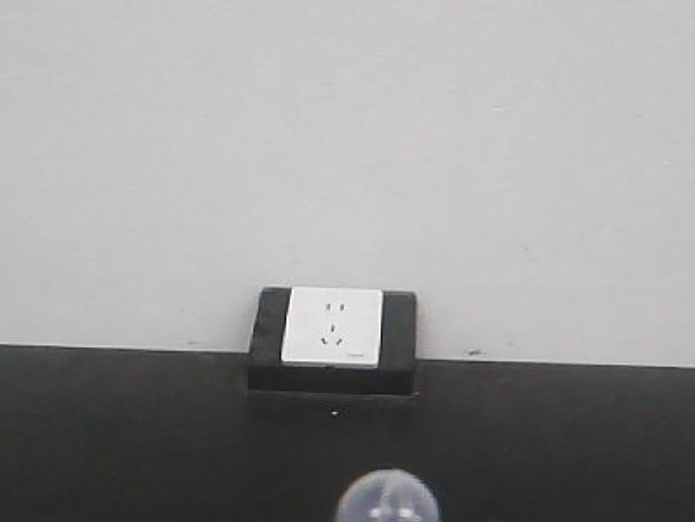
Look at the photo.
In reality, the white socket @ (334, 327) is 0.09 m wide.
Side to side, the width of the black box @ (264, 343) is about 0.15 m.
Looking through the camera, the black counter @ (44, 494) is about 0.59 m away.
